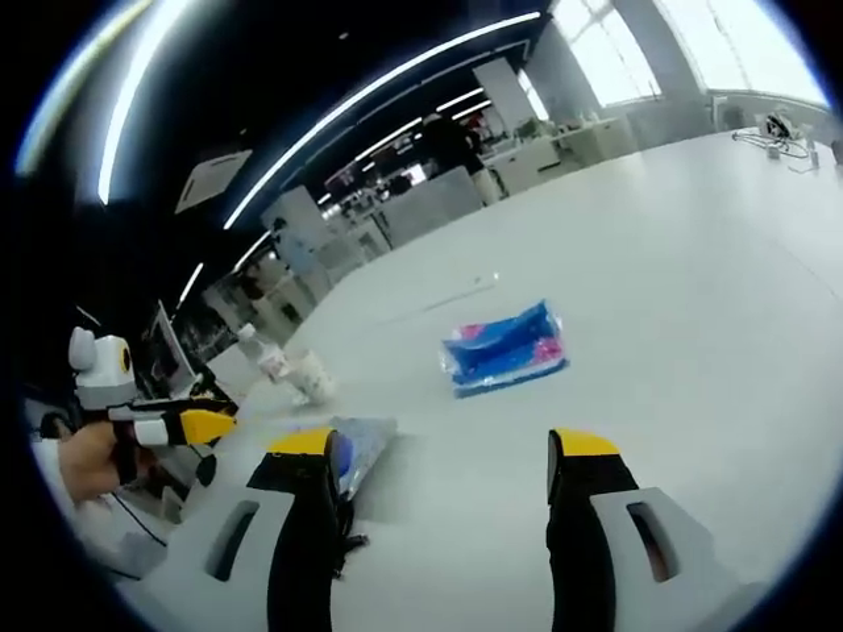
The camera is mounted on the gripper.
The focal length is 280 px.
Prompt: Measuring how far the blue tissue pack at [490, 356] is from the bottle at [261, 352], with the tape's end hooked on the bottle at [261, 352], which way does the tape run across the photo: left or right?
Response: right

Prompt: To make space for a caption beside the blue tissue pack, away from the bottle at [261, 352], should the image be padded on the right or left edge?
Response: right

